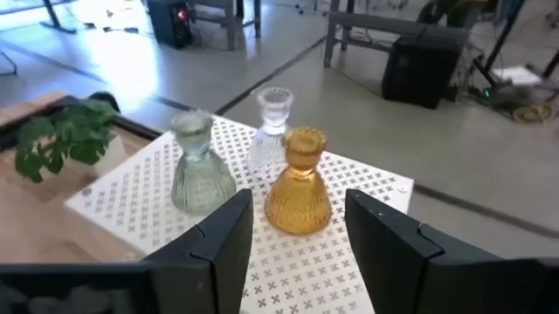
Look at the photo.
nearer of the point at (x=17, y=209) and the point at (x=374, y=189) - the point at (x=374, y=189)
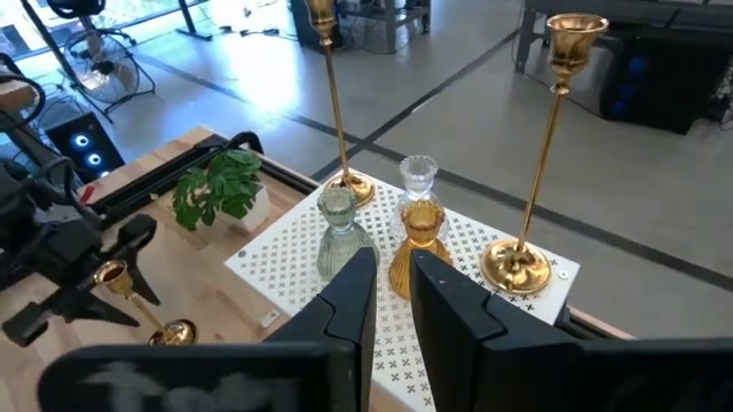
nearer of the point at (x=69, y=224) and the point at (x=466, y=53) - the point at (x=69, y=224)
